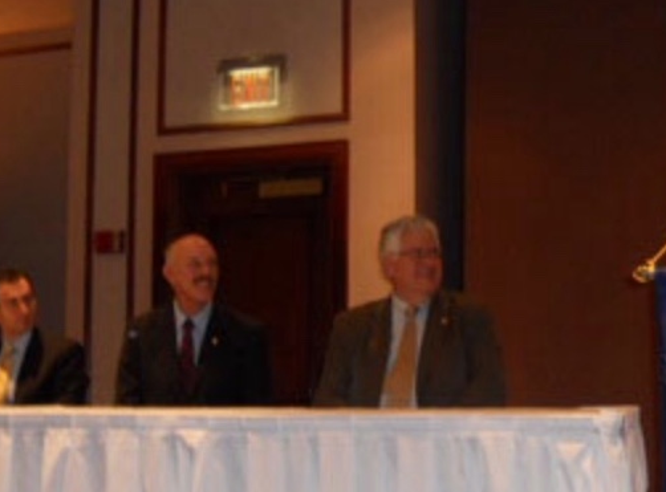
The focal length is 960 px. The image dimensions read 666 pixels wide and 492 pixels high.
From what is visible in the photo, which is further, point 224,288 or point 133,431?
point 224,288

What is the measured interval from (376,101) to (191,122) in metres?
1.06

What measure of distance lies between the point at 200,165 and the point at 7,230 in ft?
6.79

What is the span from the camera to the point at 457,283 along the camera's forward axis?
5.21 meters

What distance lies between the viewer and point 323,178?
5042 millimetres

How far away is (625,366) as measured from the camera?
15.1 ft

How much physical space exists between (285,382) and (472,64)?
195cm

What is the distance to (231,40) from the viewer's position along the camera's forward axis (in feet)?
17.3

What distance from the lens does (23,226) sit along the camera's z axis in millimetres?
6622

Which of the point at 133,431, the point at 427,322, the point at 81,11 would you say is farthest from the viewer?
the point at 81,11

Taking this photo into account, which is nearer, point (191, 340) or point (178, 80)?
point (191, 340)

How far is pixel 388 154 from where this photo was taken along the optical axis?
4.88 metres

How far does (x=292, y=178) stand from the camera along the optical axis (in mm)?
5102

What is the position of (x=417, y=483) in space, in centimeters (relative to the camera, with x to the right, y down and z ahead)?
(17, 47, 188)

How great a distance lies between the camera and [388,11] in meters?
4.95

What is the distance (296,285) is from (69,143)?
6.29 feet

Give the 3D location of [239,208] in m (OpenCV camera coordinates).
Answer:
(-0.50, -0.20, 5.25)

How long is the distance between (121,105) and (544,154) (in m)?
2.36

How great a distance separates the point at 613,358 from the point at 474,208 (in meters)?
1.04

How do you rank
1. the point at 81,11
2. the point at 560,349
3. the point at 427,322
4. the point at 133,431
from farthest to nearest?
the point at 81,11 → the point at 560,349 → the point at 427,322 → the point at 133,431

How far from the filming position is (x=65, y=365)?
343 centimetres

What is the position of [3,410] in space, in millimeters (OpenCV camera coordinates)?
(-755, 381, 2249)

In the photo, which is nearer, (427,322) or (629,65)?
(427,322)
